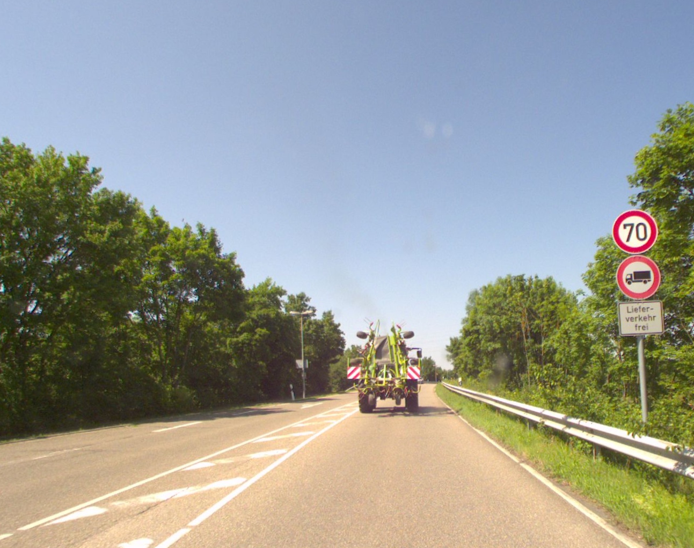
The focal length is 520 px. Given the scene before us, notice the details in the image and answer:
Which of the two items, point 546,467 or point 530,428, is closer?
point 546,467

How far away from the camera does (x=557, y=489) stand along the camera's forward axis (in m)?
5.94

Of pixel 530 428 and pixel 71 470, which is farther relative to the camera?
pixel 530 428

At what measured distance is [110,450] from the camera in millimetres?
11098

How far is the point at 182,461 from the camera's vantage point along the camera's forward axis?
30.1ft

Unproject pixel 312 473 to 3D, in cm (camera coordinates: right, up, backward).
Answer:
(-52, -299, -765)

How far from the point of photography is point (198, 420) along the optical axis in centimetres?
1825

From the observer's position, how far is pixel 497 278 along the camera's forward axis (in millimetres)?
46061

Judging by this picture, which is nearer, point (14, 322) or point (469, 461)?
point (469, 461)

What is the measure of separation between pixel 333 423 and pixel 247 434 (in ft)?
10.3

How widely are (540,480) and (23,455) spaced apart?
10.1m

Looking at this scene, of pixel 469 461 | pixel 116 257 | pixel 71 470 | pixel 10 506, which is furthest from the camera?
pixel 116 257

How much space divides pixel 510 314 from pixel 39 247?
2710 centimetres

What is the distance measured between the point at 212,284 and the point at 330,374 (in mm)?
43151

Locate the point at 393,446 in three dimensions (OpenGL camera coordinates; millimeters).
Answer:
(960, -3445, -10134)

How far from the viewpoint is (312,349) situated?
59320 mm

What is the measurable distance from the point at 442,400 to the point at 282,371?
1005 inches

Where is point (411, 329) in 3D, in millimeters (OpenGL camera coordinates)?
(2357, -1973, -18353)

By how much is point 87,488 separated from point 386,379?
11726 mm

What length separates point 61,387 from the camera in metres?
22.9

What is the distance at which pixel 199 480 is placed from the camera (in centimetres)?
744

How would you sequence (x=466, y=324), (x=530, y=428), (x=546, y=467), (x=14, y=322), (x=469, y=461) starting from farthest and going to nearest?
(x=466, y=324) > (x=14, y=322) > (x=530, y=428) > (x=469, y=461) > (x=546, y=467)

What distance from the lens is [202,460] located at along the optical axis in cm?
919
